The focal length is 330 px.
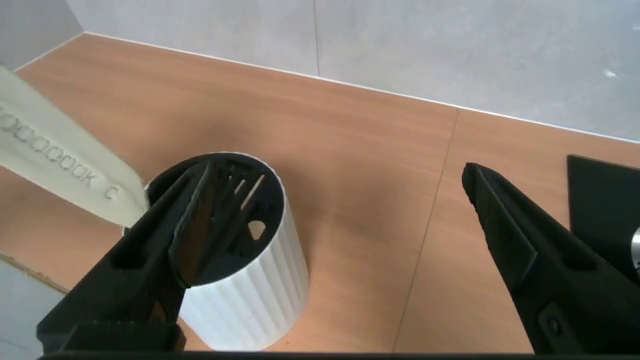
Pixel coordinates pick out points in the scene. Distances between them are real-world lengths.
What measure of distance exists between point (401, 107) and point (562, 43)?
0.278 meters

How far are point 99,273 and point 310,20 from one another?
2.367 ft

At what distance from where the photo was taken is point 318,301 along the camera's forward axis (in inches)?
18.25

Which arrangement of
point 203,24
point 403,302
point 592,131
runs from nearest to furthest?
point 403,302
point 592,131
point 203,24

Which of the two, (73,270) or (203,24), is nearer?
(73,270)

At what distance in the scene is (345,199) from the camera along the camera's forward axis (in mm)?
572

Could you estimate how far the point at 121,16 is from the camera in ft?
3.036

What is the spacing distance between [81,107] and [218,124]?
37.6 centimetres

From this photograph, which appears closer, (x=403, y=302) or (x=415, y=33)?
(x=403, y=302)

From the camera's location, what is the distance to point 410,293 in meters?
0.460

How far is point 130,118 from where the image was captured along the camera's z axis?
767 millimetres

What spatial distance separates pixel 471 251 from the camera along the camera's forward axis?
1.599 ft

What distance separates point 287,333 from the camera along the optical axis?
0.441 m

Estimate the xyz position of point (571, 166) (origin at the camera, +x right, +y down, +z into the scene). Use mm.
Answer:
(432, -20, 553)

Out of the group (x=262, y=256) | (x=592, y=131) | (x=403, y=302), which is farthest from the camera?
(x=592, y=131)

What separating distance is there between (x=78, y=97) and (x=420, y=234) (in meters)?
0.886

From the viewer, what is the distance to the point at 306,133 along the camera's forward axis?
678mm

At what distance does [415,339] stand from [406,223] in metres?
0.175

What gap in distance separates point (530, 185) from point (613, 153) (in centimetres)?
17.9

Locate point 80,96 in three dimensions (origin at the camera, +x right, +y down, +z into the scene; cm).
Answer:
(-60.3, -20.9, 84.3)

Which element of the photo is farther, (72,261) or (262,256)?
(72,261)

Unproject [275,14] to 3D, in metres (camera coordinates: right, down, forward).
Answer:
(-0.090, -0.361, 0.727)

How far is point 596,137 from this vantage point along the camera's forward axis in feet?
1.967
